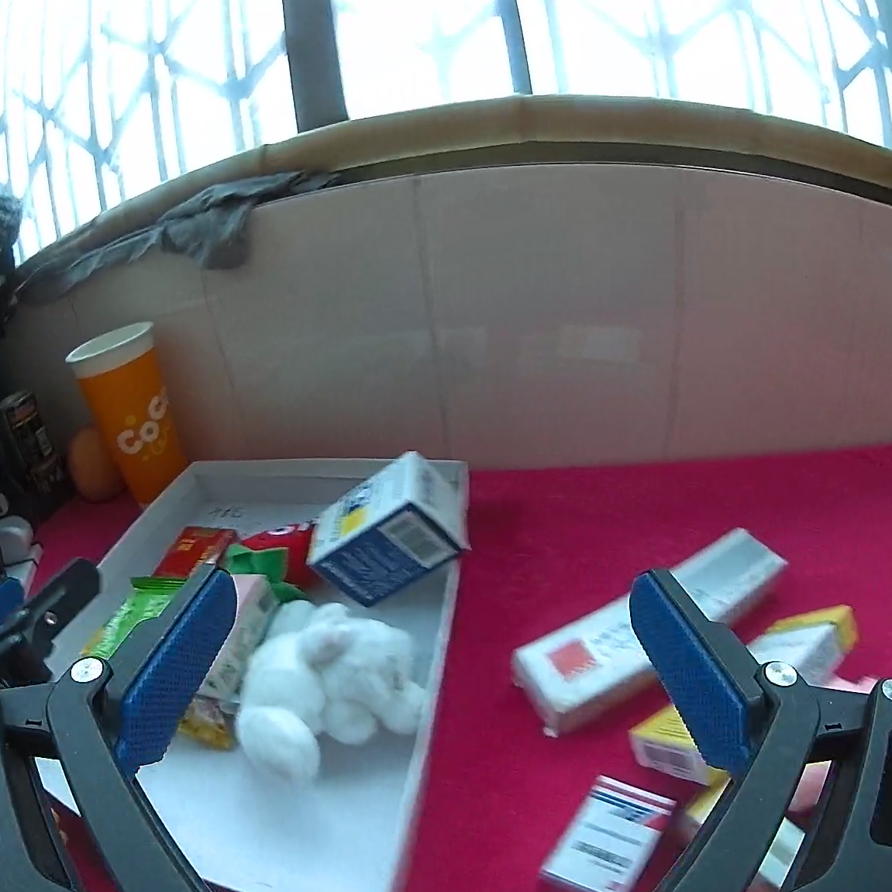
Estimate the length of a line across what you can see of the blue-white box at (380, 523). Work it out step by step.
Physical size ~ 6.7 cm
Edge pixels: (356, 487), (417, 579)
Size in pixels = sqrt((417 - 356)**2 + (579 - 487)**2) = 110 px
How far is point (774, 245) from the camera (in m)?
0.28
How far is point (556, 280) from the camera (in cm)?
33.4
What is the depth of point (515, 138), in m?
0.31
